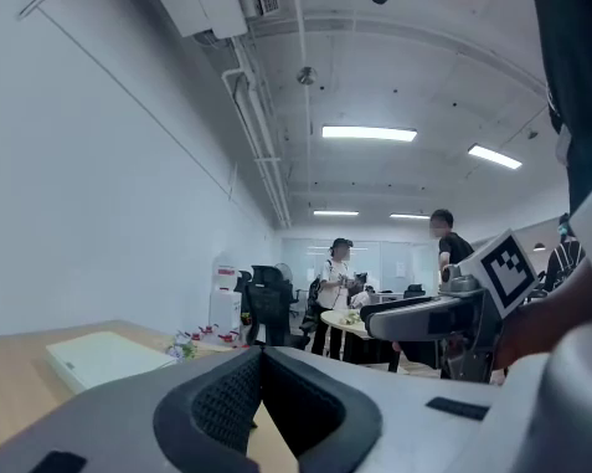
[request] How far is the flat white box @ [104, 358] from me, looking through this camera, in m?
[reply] I'd estimate 0.254 m.
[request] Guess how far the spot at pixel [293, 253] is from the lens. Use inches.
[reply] It's 208.1 in away.
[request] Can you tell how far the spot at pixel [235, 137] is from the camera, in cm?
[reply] 263.9 cm from the camera.
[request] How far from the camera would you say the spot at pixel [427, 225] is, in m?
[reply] I'd say 5.241 m.
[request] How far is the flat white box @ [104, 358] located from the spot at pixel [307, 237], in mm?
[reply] I'd say 5188 mm.
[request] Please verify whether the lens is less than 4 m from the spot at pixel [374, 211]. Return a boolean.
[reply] False
